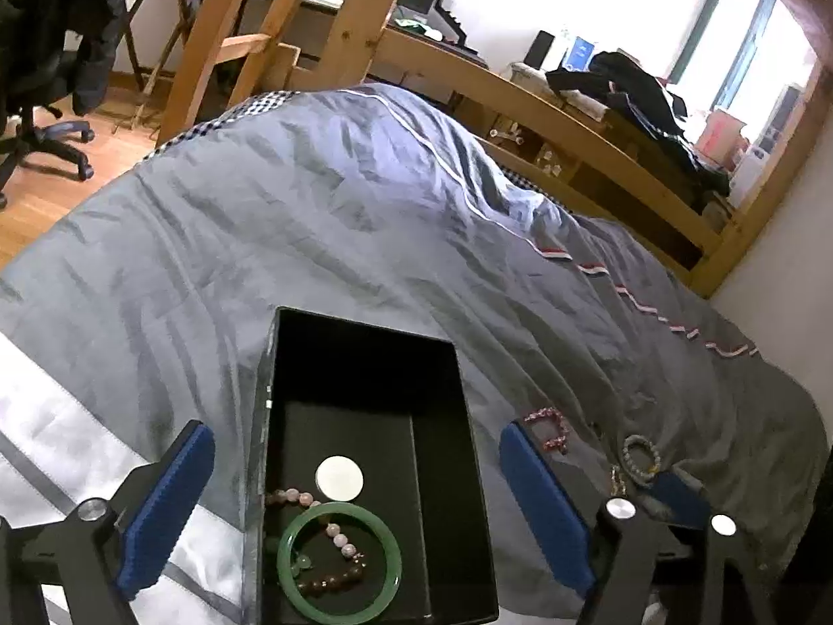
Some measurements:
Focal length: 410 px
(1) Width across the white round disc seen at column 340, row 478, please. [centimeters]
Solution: 3.1cm or so.
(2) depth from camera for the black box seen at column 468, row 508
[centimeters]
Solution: Close to 20.5cm.
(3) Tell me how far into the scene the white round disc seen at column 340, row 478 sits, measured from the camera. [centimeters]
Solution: That's 24.0cm.
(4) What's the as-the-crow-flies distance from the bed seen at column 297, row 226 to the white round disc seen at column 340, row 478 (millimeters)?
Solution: They're about 200mm apart.
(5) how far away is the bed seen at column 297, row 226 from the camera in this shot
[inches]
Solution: I'd estimate 12.8in.
